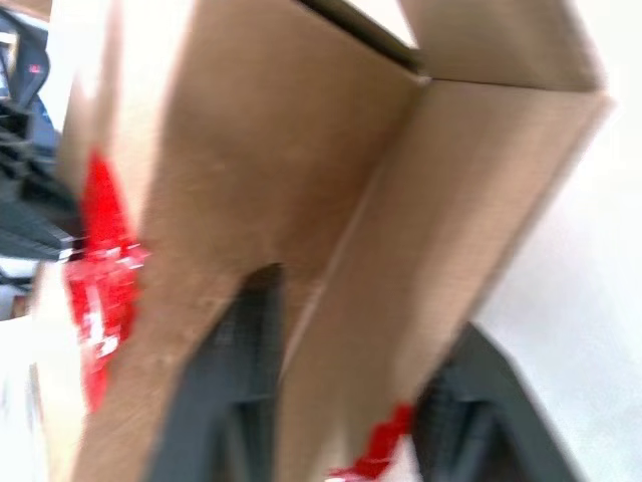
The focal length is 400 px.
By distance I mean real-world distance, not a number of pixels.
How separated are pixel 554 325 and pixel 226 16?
9.2 centimetres

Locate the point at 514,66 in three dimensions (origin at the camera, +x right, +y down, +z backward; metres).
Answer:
(0.032, -0.026, -0.060)

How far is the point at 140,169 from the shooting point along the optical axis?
0.072m

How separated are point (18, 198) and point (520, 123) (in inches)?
4.42

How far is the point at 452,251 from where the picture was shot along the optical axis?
0.065m

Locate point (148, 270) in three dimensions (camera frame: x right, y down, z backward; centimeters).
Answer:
(-3.2, 0.7, -7.9)

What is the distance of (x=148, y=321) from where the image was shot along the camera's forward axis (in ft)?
0.280

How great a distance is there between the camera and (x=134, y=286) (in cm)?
8.0

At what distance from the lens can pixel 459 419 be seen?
0.061 metres

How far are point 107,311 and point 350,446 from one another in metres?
0.056

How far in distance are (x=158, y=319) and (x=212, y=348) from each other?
0.027 metres

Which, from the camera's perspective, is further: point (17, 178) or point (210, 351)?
point (17, 178)

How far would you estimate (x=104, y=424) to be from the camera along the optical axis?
3.67 inches

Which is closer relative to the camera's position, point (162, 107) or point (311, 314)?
point (162, 107)

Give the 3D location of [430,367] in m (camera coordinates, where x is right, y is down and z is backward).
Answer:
(0.020, 0.022, -0.065)

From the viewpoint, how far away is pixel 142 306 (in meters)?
0.083

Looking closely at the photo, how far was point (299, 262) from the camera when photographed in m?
0.106

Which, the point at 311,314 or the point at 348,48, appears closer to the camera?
the point at 348,48

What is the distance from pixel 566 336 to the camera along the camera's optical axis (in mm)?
87
